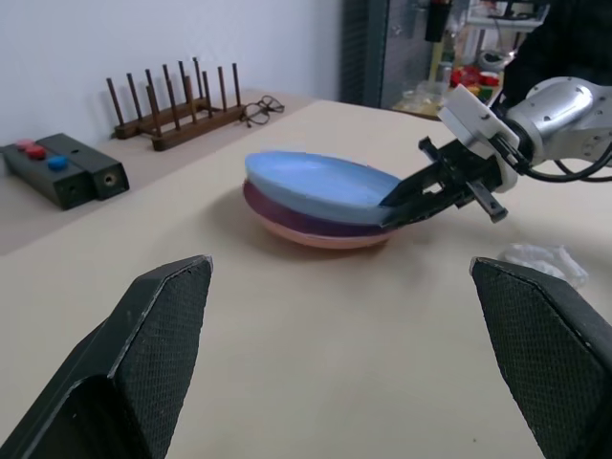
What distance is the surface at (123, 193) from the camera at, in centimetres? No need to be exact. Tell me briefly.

In this image, the depth of the surface at (123, 193) is roughly 48 centimetres.

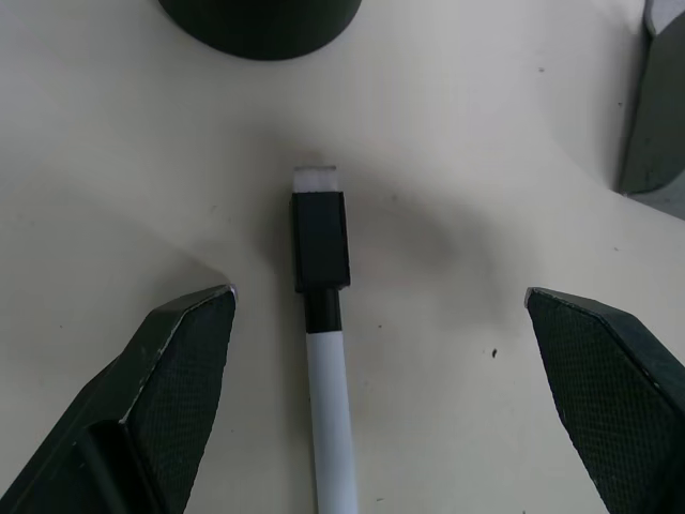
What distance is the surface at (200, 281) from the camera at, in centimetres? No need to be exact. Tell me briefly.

In this image, the depth of the surface at (200, 281) is roughly 10 centimetres.

